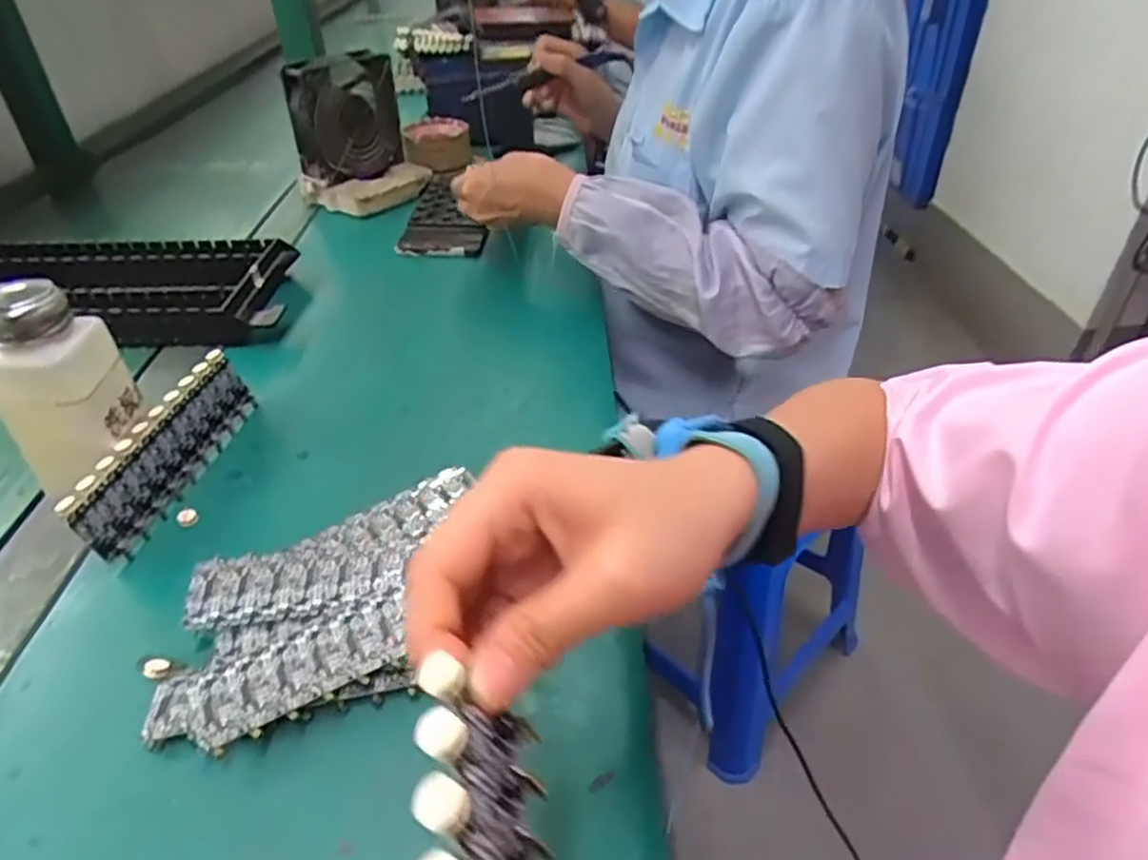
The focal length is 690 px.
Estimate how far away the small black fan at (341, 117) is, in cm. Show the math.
Edge pixels: (337, 54), (360, 179)
Real size ≈ 13.8 cm
Size in the image = √((360 - 337)² + (179 - 54)²) = 127 px
Depth = focal length · real size / size in the image = 690 · 13.8 / 127 = 75.0 cm
